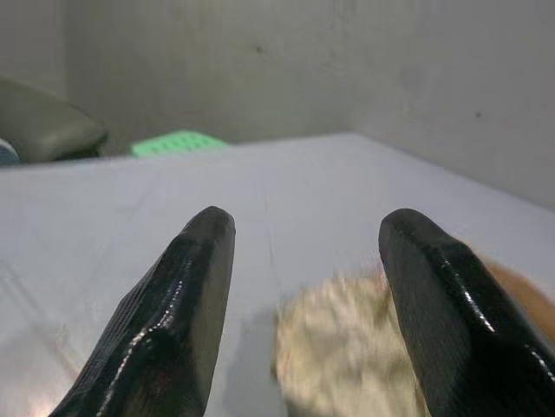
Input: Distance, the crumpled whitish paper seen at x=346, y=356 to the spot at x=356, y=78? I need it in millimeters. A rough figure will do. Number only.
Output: 772
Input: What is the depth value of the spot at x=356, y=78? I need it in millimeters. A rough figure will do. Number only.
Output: 818
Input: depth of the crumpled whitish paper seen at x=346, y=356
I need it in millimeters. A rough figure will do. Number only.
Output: 158
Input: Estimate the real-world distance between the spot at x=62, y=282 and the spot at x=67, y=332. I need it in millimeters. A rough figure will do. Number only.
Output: 36
